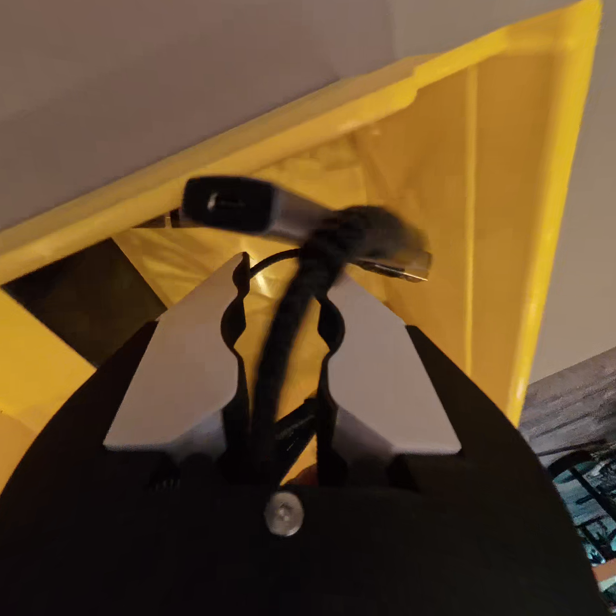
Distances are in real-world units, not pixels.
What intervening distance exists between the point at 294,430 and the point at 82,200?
164 mm

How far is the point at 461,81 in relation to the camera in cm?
8.7

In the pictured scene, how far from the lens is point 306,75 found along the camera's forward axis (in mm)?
139

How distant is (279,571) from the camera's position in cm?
4.6

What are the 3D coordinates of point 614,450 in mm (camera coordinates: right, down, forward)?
(2574, 1190, 3090)

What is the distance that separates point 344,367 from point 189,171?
0.186 ft

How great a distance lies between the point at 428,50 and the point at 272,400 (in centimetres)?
16.8

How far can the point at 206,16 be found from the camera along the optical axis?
117mm

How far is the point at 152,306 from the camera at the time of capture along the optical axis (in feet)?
0.543

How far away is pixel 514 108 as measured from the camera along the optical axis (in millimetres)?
79

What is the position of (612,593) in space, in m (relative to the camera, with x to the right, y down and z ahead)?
(3.514, 3.306, 4.338)

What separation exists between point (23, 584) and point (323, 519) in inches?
1.66

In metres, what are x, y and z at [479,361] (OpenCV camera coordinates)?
(0.078, 0.024, 0.161)

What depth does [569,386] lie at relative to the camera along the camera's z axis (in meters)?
2.097

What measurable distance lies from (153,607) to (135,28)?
6.59 inches

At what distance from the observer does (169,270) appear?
171 millimetres

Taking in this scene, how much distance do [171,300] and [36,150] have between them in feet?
0.301

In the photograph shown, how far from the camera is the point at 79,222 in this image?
59mm
